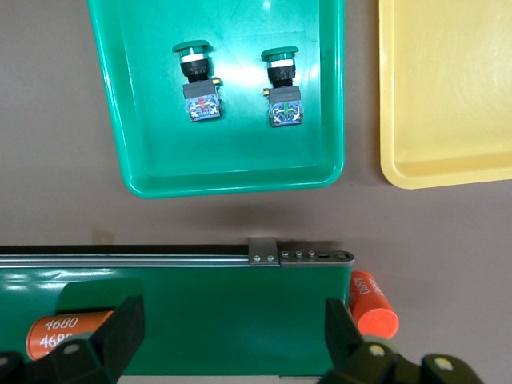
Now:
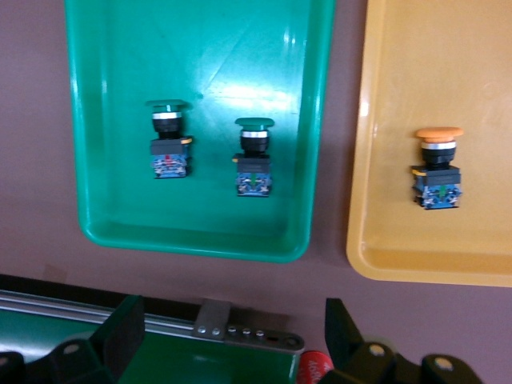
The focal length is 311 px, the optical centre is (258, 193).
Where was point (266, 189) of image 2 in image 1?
[298, 116]
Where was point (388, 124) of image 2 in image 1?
[405, 38]
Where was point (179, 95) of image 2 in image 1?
[202, 38]
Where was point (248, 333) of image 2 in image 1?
[300, 254]
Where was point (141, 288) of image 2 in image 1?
[187, 237]
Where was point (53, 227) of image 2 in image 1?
[94, 191]
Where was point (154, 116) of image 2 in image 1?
[182, 60]
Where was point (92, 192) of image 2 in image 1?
[130, 147]
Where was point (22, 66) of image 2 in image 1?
[42, 32]
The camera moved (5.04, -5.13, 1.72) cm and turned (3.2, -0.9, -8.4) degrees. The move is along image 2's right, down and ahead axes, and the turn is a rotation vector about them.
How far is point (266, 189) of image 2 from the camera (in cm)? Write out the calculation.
Match in image 1: (298, 116)
Lens distortion: small
With the camera's turn undone = (298, 116) rotated by (-3.2, 0.9, 8.4) degrees = (312, 141)
Shift in y = 141 - 189 = -48 px
Pixels from centre = 141 - 193 = -52 px
Depth = (focal length * move down - pixels from centre * move ahead) / shift = (311 * (-5.13) - (-52) * 1.72) / (-48) = (-1595.43 - (-89.44)) / (-48) = -1505.99 / (-48) = 31.4 cm
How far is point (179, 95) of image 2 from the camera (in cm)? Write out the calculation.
Match in image 1: (202, 38)
Lens distortion: small
With the camera's turn undone = (202, 38) rotated by (-3.2, 0.9, 8.4) degrees = (230, 53)
Shift in x = 230 - 179 = 51 px
Pixels from centre = 230 - 258 = -28 px
Depth = (focal length * move right - pixels from centre * move ahead) / shift = (311 * 5.04 - (-28) * 1.72) / 51 = (1567.44 - (-48.16)) / 51 = 1615.6 / 51 = 31.7 cm
